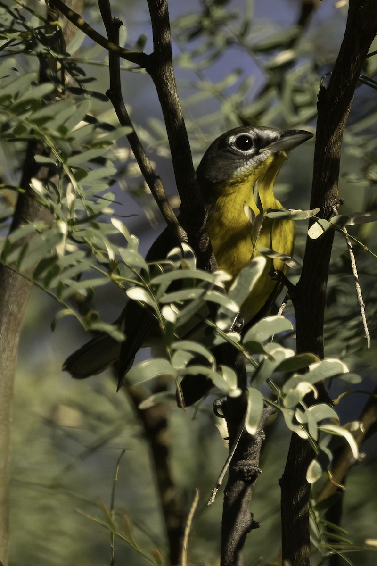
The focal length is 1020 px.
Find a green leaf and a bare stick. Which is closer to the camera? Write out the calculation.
Green leaf: pixel (317, 373), depth ≈ 40.2 cm
Bare stick: pixel (356, 284), depth ≈ 44.2 cm
Comparison: 40.2 < 44.2
Closer to the camera: green leaf
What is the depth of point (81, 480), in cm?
65.3
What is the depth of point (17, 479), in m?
0.635
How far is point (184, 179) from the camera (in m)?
0.443
